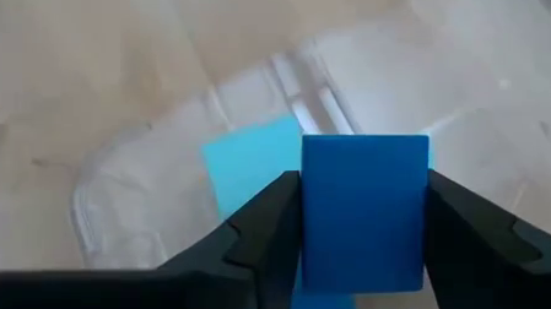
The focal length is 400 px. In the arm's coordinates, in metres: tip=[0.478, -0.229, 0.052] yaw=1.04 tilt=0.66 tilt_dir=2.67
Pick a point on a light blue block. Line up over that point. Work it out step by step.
Light blue block: at (250, 162)
Spot straight below the gripper: (357, 187)
Offset right in the image ≈ -0.037 m
Offset up in the image ≈ 0.013 m
Image right, in the arm's axes = (cos(yaw), sin(yaw)) = (cos(1.04), sin(1.04)) = (0.506, 0.862)
Image up, in the arm's axes = (-sin(yaw), cos(yaw)) = (-0.862, 0.506)
Move = offset right * image right + offset up * image up = -0.037 * (0.506, 0.862) + 0.013 * (-0.862, 0.506) = (-0.030, -0.025) m
New position = tip + move = (0.478, -0.229) + (-0.030, -0.025) = (0.448, -0.254) m
Distance to move = sqrt((-0.030)^2 + (-0.025)^2) = 0.039 m
Lined up already (within 0.02 m)? 0.039 >= 0.02, so no
